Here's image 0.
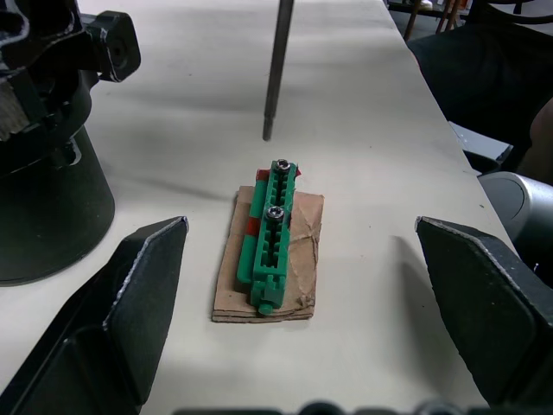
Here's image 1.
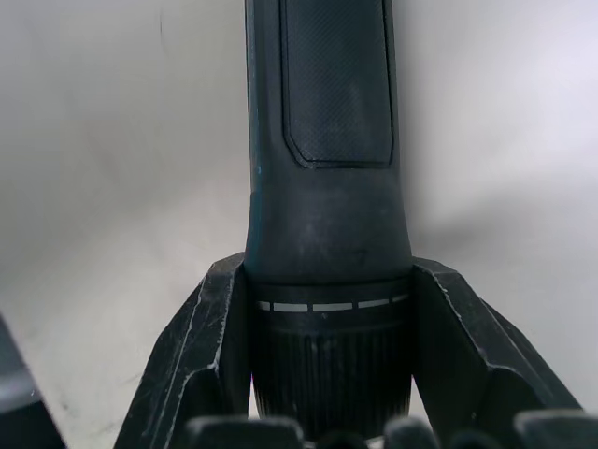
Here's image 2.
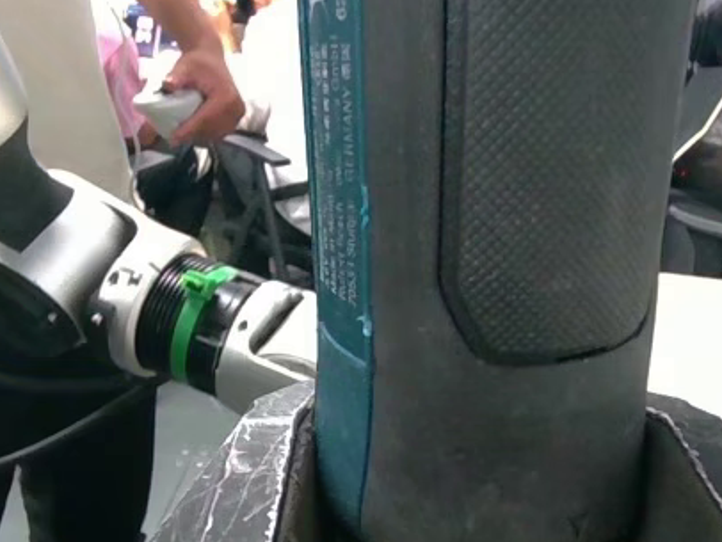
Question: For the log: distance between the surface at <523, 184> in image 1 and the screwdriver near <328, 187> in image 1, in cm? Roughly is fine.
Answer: Around 7 centimetres

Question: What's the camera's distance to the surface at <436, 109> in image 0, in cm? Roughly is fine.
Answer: Around 18 centimetres

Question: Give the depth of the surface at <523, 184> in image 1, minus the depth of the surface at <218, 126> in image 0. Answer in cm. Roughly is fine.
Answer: -5 centimetres

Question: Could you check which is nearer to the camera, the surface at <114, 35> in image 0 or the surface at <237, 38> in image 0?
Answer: The surface at <114, 35> in image 0

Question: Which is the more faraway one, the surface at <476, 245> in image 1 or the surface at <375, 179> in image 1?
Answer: The surface at <476, 245> in image 1

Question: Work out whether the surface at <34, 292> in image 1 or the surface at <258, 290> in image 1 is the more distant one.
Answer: The surface at <34, 292> in image 1

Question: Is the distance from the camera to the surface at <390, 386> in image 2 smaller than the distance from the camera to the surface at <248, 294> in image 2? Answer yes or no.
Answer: Yes

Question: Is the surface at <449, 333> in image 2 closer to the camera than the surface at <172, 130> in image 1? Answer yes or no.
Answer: Yes

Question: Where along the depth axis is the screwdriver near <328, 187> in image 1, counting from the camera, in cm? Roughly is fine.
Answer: Around 8 centimetres

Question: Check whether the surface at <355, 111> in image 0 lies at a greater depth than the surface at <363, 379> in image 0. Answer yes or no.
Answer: Yes

